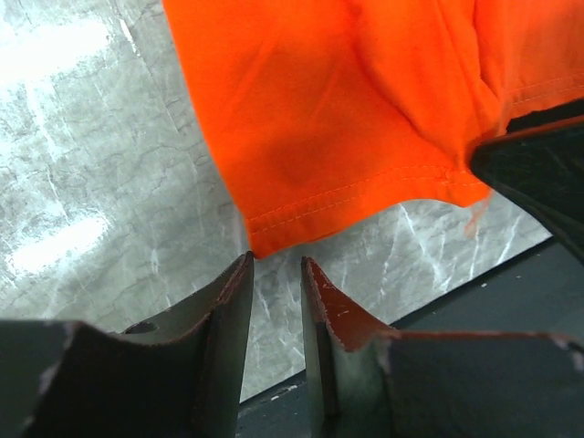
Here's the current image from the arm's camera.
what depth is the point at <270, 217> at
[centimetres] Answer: Depth: 15.3 cm.
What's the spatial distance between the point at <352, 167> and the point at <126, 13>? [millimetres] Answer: Approximately 102 mm.
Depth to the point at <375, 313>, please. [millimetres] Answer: About 201 mm from the camera.
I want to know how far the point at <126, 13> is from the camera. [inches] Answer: Estimated at 4.8 in.
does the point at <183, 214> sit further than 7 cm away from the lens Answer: Yes
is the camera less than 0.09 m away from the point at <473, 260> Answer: No
